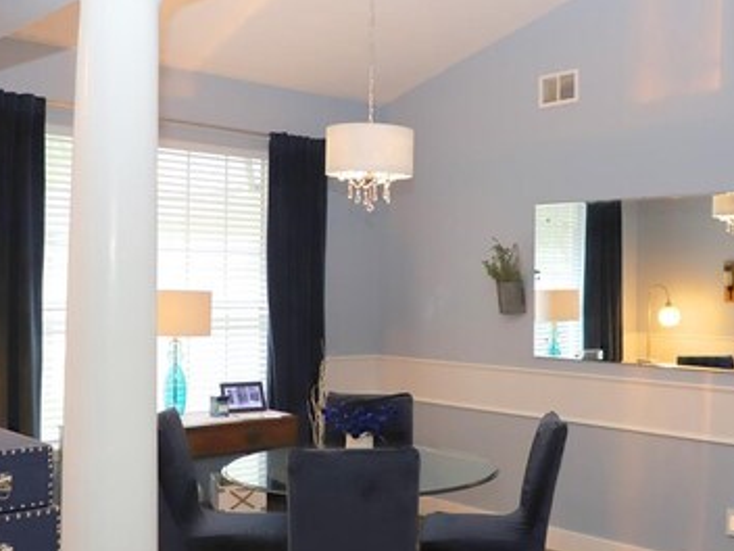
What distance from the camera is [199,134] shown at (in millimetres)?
5806

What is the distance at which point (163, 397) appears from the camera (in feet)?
18.0

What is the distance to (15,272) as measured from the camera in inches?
193

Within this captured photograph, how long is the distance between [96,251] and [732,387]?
12.0 ft

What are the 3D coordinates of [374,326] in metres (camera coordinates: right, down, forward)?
(0.06, 0.37, 6.69)

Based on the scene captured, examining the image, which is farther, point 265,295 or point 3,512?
point 265,295

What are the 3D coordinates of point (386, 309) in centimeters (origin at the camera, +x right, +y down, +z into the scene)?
(15, 25, 665)

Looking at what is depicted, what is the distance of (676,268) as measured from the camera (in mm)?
4766

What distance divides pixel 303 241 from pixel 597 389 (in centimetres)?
215

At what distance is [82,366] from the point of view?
1.82m

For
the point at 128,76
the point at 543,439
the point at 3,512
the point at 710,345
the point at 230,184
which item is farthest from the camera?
the point at 230,184

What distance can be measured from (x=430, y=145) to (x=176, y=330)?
2.25m

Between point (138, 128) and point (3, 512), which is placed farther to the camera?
point (3, 512)

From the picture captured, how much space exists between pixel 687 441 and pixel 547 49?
242 cm

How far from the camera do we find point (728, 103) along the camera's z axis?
15.0ft

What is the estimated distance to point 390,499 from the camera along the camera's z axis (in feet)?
10.8

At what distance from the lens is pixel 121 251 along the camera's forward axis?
1.83 m

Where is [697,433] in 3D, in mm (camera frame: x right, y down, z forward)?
(1714, 817, 4693)

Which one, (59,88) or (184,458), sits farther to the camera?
(59,88)

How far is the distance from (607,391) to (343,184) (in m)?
2.34

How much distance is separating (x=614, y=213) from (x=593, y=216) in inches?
5.7

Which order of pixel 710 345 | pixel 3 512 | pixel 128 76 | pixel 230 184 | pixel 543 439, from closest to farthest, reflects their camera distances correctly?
pixel 128 76 < pixel 3 512 < pixel 543 439 < pixel 710 345 < pixel 230 184

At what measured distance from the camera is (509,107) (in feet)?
18.9
